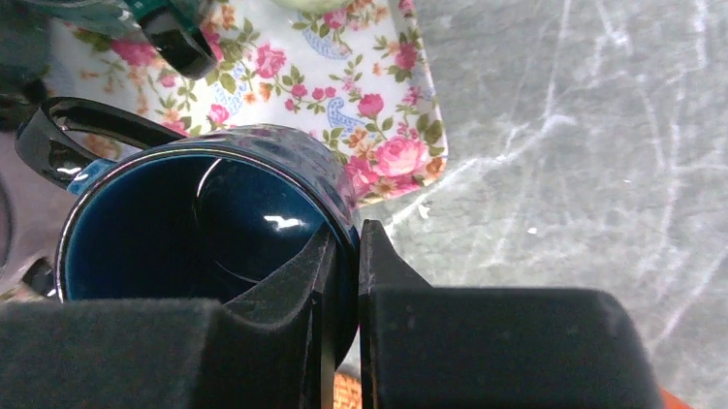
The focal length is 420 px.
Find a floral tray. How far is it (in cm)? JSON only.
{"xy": [321, 74], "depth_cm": 25.7}
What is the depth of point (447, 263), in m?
0.28
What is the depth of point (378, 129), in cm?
26.4
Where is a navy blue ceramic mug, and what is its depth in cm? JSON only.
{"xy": [195, 214], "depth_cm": 18.2}
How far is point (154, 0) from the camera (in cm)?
17.7
